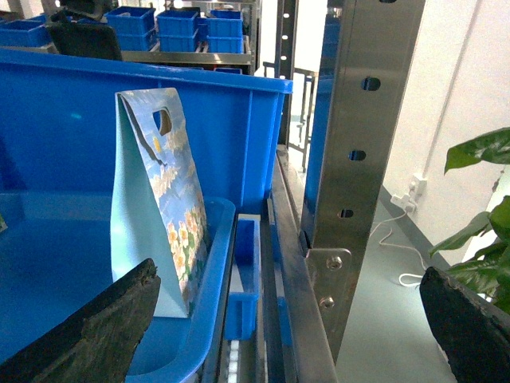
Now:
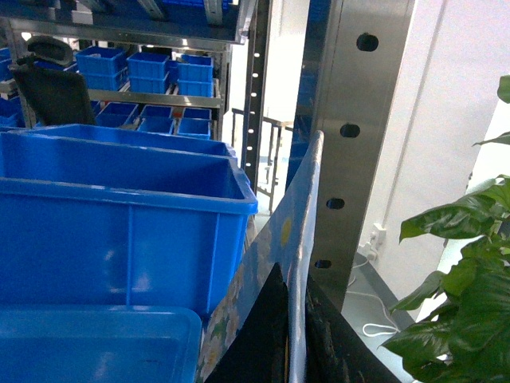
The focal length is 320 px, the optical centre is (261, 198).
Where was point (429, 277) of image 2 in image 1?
[475, 218]
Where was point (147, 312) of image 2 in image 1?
hidden
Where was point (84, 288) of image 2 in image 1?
hidden
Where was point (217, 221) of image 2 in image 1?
[250, 100]
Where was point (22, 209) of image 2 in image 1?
[57, 86]
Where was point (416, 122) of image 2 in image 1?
[465, 55]
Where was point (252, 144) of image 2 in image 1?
[284, 72]
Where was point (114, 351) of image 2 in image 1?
hidden
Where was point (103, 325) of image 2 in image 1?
hidden
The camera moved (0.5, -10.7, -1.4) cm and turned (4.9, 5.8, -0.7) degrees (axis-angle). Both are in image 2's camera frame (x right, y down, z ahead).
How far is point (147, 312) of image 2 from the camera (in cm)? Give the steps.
Same point in image 1: hidden, so can't triangulate
Depth by eye ≈ 38.6 cm
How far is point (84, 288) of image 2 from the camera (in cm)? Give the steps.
Same point in image 1: hidden, so can't triangulate
Depth by eye ≈ 38.2 cm
